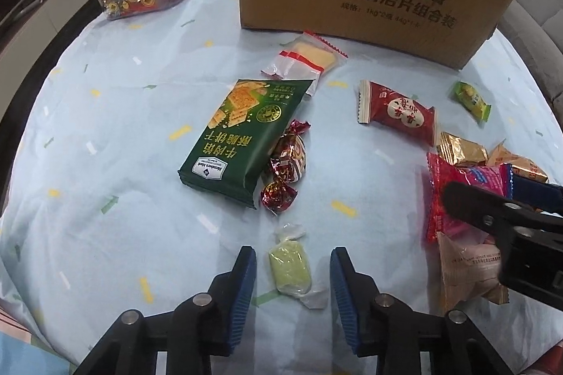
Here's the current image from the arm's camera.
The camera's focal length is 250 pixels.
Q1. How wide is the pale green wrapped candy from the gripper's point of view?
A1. About 1.9 cm

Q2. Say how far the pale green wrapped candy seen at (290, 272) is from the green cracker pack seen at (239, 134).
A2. About 7.5 cm

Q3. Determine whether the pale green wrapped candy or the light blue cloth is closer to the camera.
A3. The pale green wrapped candy

